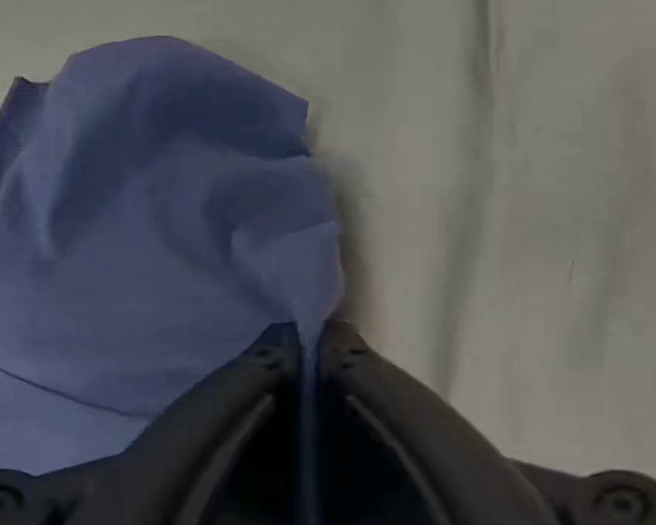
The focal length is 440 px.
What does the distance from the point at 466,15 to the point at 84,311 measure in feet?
0.76

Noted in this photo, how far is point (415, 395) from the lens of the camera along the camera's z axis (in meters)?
0.08

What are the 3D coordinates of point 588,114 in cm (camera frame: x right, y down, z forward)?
(12.9, -6.5, 18.2)

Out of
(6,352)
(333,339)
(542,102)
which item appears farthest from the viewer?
(542,102)

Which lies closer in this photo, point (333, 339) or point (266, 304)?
point (333, 339)

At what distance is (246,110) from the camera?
0.561ft

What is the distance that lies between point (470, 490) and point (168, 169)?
0.15 m

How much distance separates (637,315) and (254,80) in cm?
19.2

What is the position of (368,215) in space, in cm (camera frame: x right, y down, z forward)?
(1.6, -1.8, 17.1)

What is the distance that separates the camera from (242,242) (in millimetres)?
162

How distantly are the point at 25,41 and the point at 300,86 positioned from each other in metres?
0.18

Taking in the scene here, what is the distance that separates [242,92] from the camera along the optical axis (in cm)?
17.0

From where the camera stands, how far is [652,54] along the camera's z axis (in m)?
0.19

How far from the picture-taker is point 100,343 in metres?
0.15

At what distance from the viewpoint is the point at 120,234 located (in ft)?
0.53

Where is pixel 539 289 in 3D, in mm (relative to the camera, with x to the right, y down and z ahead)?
(82, 14, 161)

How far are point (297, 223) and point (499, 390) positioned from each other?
0.10 metres

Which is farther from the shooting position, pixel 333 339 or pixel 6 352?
pixel 6 352

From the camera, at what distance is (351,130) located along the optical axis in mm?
181

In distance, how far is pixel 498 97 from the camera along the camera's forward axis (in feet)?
0.61

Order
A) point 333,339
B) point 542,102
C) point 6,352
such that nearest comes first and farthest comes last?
point 333,339
point 6,352
point 542,102

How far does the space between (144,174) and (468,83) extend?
15.2cm

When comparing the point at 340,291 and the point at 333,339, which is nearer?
the point at 333,339
